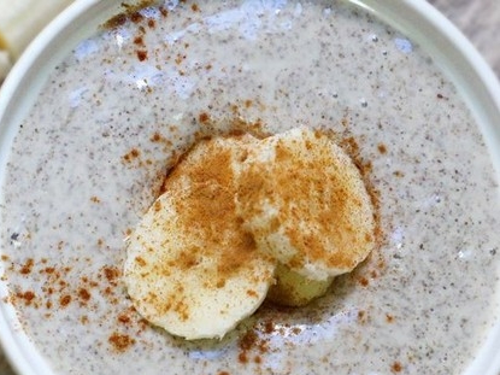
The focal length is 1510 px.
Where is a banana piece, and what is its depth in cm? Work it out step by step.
Location: (306, 204)
Opposite edges: (263, 139), (350, 270)
Size in the image = √((350 - 263)² + (270 - 139)²) = 157 px
True size ≈ 3.2 cm
Depth = focal length × true size / size in the image = 1510 × 3.2 / 157 = 30.8 cm
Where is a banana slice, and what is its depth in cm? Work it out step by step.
Location: (194, 265)
Opposite edges: (160, 195), (227, 332)
Size in the image = √((227 - 160)² + (332 - 195)²) = 153 px
True size ≈ 3.1 cm
Depth = focal length × true size / size in the image = 1510 × 3.1 / 153 = 30.6 cm
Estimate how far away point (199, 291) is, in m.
0.310
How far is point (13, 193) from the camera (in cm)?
31.8
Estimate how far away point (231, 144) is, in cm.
31.8
